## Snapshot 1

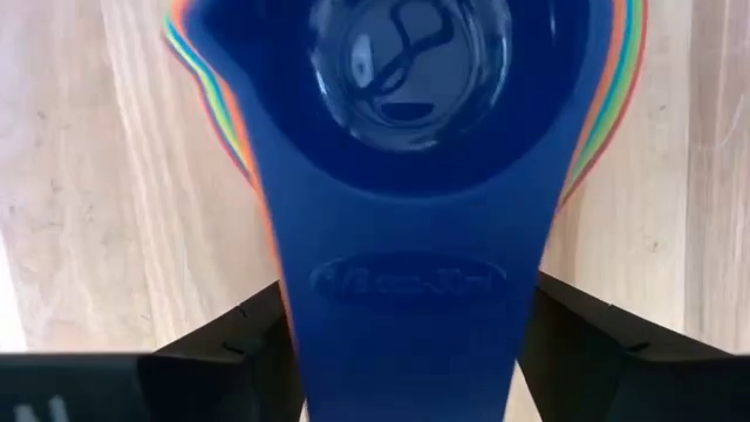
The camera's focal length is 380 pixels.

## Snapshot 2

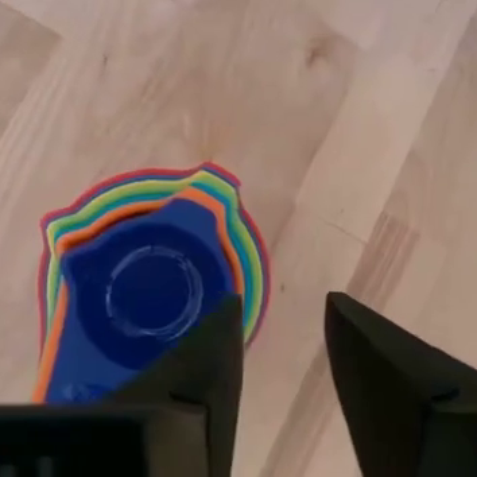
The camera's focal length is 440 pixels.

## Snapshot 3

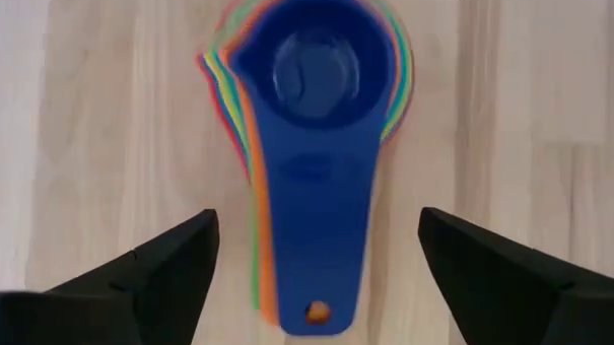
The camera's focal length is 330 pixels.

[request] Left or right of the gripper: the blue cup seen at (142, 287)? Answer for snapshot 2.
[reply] Left.
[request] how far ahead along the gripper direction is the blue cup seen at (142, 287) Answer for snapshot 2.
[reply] 4.4 cm.
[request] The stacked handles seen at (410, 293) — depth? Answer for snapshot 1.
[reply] About 6.4 cm.
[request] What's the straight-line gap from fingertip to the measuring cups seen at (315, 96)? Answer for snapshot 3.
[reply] It's 5.1 cm.
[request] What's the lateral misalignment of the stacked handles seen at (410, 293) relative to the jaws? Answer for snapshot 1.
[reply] 0.4 cm to the left or so.
